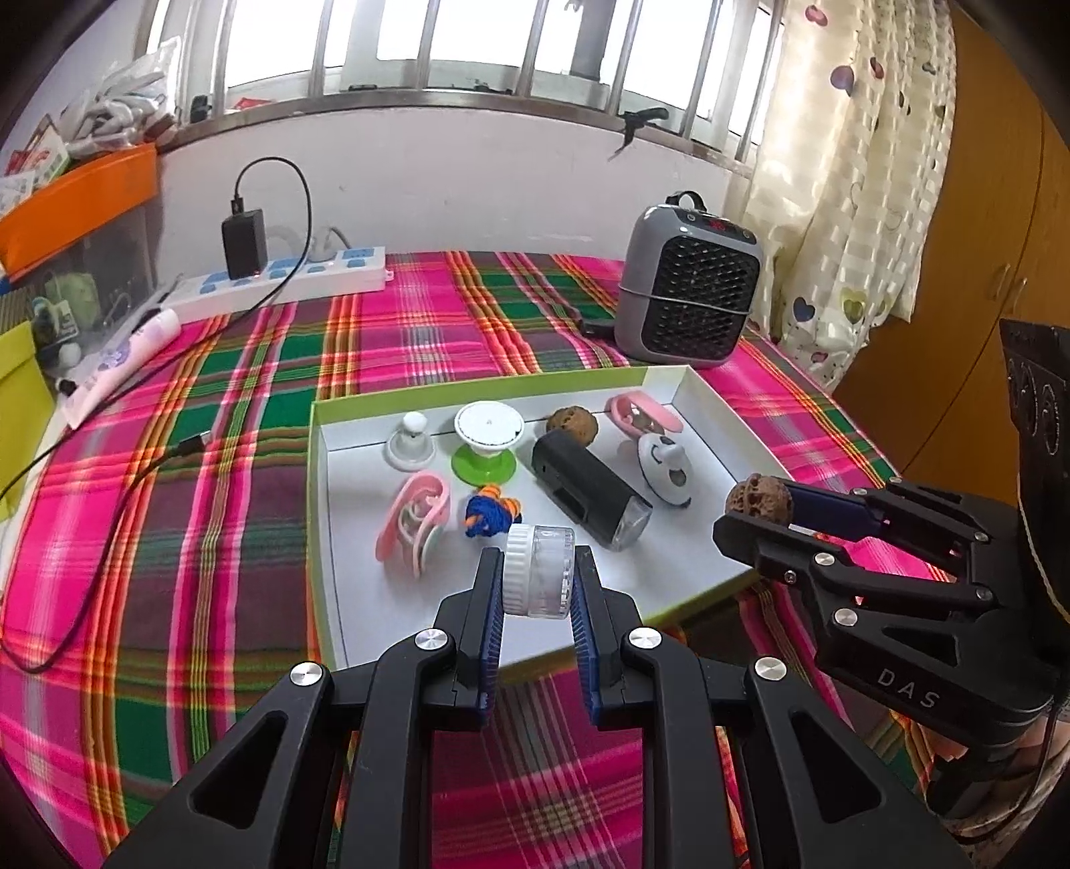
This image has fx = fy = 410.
- teleop here, will the jar located at (539, 569) fit between the pads at 4 cm open?
- Yes.
- I want to know how far the plaid worktop located at (201, 415) is from the camera. No need to be exact.
- 21 cm.
- How far back from the lens is the jar located at (539, 569)? No need to be exact.
- 11 cm.
- How much is the distance from the jar located at (539, 569) to the plaid worktop located at (201, 415)? No need to be exact.
- 25 cm.
